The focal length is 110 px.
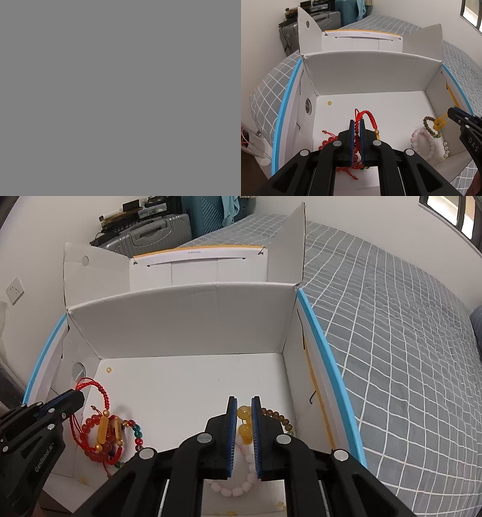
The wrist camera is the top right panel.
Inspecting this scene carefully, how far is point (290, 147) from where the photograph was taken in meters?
0.098

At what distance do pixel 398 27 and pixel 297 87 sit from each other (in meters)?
0.953

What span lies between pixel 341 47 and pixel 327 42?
6.0cm

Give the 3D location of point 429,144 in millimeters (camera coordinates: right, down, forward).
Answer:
(166, 110, 198)

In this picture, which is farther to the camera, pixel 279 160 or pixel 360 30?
pixel 360 30

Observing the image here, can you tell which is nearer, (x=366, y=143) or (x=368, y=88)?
(x=366, y=143)

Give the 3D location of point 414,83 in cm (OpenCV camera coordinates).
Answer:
(14.7, -3.9, 26.5)

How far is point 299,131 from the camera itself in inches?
5.44

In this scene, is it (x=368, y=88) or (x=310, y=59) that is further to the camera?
(x=368, y=88)

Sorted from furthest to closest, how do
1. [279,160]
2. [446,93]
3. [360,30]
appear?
[360,30] → [446,93] → [279,160]

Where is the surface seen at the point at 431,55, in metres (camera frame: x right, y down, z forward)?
(0.213, -0.126, 0.246)

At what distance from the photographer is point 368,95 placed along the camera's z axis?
10.52 inches

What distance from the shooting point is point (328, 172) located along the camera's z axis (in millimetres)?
45

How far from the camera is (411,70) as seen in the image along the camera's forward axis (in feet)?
0.741

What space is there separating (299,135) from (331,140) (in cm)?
6.9

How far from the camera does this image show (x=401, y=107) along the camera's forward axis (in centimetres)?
25.3

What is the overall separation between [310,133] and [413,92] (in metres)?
0.291

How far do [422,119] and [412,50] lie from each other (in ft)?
0.863

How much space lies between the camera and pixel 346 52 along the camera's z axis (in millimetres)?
174

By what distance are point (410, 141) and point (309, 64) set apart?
10.45 inches

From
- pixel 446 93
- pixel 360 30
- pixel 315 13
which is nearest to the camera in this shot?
pixel 446 93

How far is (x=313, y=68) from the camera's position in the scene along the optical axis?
7.28 inches

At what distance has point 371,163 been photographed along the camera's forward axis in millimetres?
63
